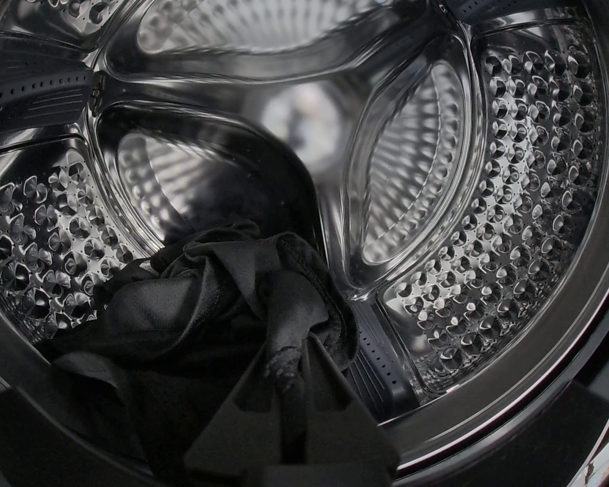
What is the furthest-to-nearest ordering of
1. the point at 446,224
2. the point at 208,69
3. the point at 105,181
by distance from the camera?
the point at 446,224 > the point at 105,181 > the point at 208,69

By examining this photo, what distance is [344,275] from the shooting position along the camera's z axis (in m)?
0.269

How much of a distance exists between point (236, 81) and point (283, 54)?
48mm

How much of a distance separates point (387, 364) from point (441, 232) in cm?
17.7

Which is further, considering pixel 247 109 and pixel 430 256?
pixel 430 256

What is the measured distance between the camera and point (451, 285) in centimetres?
21.2

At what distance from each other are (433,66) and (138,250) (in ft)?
1.309

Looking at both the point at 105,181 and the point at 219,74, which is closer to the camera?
the point at 219,74

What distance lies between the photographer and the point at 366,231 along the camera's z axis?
254mm

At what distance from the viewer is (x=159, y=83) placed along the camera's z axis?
12.8cm

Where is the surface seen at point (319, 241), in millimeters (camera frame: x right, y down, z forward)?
(18, -3, 237)

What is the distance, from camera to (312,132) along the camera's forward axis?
6.61 inches

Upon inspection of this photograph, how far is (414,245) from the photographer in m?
0.270

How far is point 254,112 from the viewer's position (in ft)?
0.495

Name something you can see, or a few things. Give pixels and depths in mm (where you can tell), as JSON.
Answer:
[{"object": "crumpled black garment", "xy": [187, 312]}, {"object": "dark ribbed paddles", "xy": [381, 374], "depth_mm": 162}, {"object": "perforated steel drum", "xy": [537, 164]}]

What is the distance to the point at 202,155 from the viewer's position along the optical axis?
0.584 feet

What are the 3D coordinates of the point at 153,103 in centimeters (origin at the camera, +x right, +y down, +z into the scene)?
(-14.6, -13.6, 13.7)

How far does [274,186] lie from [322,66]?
0.402 ft
